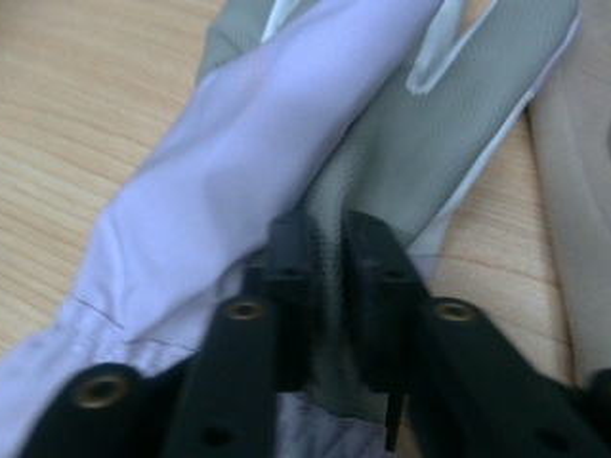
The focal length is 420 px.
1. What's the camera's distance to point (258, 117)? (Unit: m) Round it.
0.09 m
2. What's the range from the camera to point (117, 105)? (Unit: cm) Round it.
18 cm
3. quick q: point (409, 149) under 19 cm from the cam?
Yes
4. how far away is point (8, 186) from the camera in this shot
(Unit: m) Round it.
0.17 m
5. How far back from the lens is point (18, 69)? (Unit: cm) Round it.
20 cm
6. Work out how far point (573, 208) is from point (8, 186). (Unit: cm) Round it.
21 cm
